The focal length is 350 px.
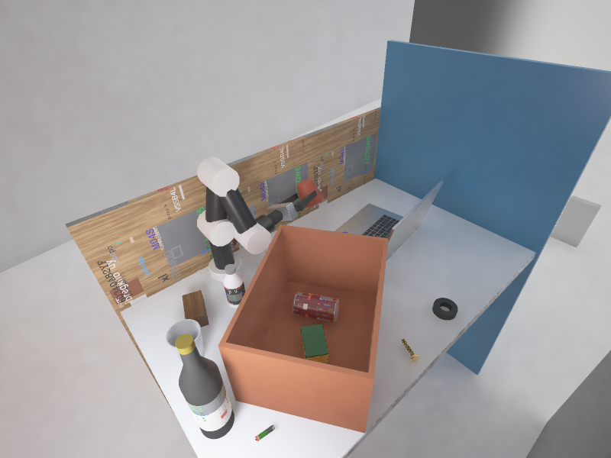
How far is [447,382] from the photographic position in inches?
63.46

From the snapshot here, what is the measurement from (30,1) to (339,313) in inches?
93.40

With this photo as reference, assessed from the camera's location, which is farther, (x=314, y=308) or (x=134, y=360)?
(x=134, y=360)

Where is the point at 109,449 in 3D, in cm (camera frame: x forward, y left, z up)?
(143.6, 81.4, -91.5)

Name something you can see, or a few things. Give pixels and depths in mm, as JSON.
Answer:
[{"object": "block", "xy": [195, 308], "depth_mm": 974}, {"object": "can", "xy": [315, 307], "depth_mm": 940}, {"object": "bottle", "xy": [234, 285], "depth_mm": 967}, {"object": "cup", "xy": [307, 189], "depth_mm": 1192}]

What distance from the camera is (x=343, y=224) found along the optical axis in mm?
1309

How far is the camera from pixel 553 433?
1134 mm

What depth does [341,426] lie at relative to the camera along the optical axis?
0.751 meters

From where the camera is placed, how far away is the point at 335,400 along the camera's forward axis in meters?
0.687

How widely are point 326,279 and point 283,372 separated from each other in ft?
1.356

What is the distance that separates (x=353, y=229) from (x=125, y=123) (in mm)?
2076

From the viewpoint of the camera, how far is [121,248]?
94.9cm

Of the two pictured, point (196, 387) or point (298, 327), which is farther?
point (298, 327)

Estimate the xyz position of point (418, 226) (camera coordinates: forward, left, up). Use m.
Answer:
(1.285, -0.419, 0.010)

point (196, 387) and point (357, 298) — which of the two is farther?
point (357, 298)

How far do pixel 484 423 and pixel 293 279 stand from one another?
110.6 centimetres

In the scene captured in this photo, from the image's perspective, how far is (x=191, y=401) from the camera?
25.38 inches

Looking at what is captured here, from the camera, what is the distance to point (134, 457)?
1.409m
